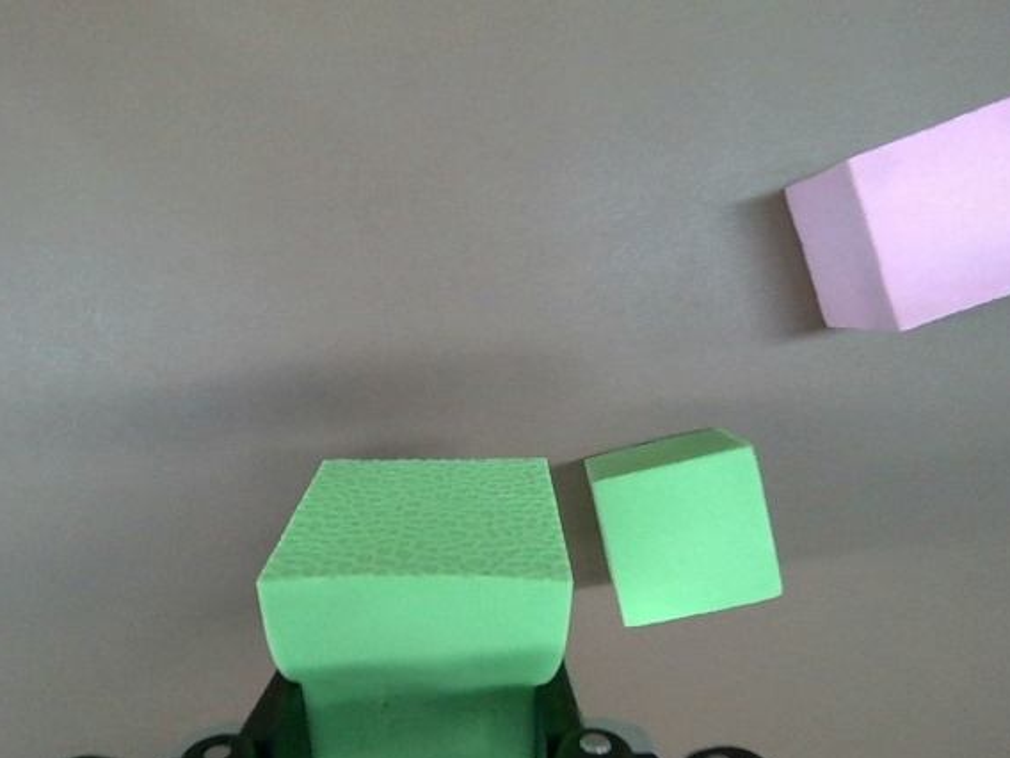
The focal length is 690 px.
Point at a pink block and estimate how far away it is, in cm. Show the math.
Position in the image: (929, 214)
Endpoints: (903, 137), (962, 310)
Apparent size = √((962 - 903)² + (310 - 137)²) = 183 px
Actual size ≈ 6.2 cm
Depth = focal length × actual size / apparent size = 690 × 6.2 / 183 = 23.4 cm
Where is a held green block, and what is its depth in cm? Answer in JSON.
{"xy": [415, 554], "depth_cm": 13.6}
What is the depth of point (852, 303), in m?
0.26
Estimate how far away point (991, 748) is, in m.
0.32
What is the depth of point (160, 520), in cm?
33.9
